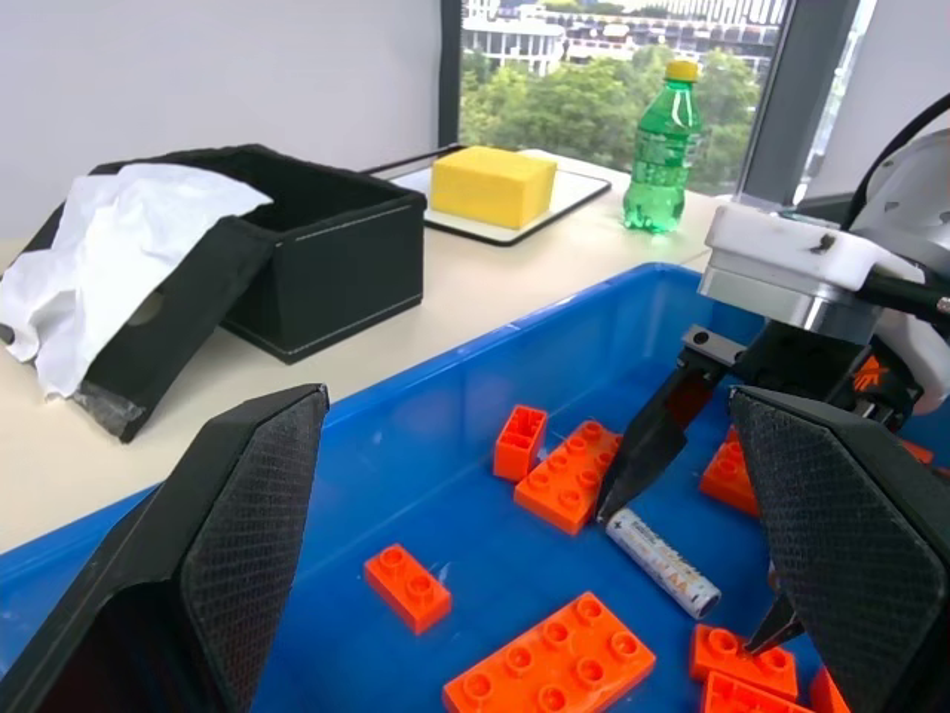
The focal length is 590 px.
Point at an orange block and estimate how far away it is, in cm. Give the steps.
Position in the image: (401, 580)
Edge pixels: (378, 555), (438, 619)
Apparent span = sqrt((438 - 378)^2 + (619 - 555)^2) = 88 px
Physical span ≈ 3.1 cm
Distance = focal length * physical span / apparent span = 590 * 3.1 / 88 = 20.8 cm
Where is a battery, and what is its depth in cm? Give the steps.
Position in the image: (693, 593)
Edge pixels: (614, 515), (710, 608)
Apparent span = sqrt((710 - 614)^2 + (608 - 515)^2) = 134 px
Physical span ≈ 4.7 cm
Distance = focal length * physical span / apparent span = 590 * 4.7 / 134 = 20.7 cm
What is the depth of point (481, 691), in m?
0.172
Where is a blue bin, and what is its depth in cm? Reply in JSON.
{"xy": [404, 468], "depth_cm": 23.9}
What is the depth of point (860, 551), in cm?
6.7
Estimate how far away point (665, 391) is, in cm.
23.9
